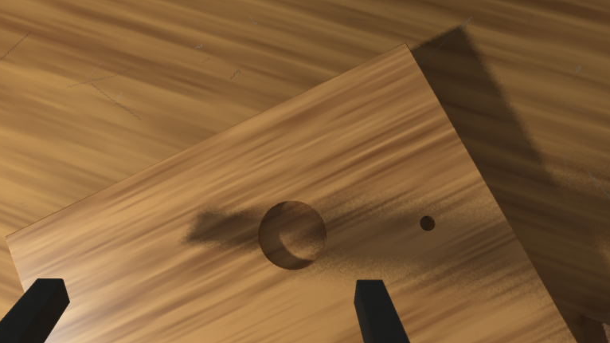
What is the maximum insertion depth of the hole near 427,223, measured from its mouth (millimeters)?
6

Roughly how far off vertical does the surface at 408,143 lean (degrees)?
90

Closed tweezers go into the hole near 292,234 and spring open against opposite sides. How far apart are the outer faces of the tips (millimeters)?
25

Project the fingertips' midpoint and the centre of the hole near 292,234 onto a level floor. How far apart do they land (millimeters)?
28

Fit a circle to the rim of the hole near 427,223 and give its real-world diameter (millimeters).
5

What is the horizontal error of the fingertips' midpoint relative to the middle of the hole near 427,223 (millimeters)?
74

